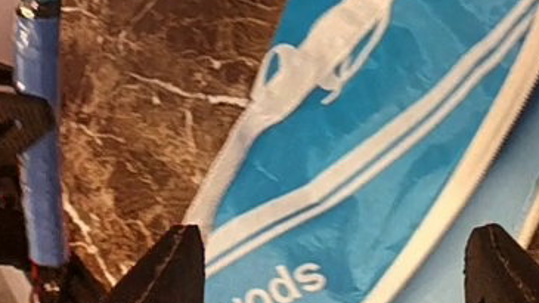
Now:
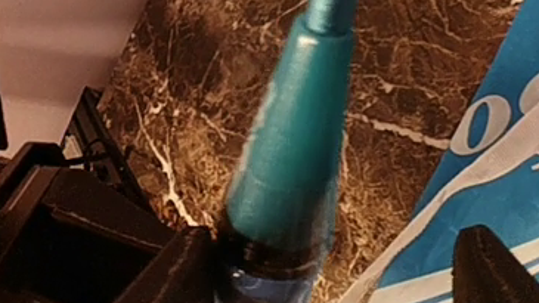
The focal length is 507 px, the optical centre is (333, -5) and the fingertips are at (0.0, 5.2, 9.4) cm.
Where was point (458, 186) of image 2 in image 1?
[258, 127]
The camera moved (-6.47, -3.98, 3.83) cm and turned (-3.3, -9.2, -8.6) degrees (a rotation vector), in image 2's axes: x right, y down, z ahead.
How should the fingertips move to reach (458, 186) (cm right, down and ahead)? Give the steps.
In image 1: (258, 127)
Lens distortion: too large to triangulate
Depth by eye ≈ 22.1 cm
Right of the camera ≈ 5.8 cm
Down from the camera ≈ 9.0 cm
From the fingertips = (right, down, depth) - fingertips = (5.8, 9.0, 22.1) - (0.0, 5.2, 9.4) = (5.8, 3.8, 12.7) cm
Is that point where the fingertips would close? no
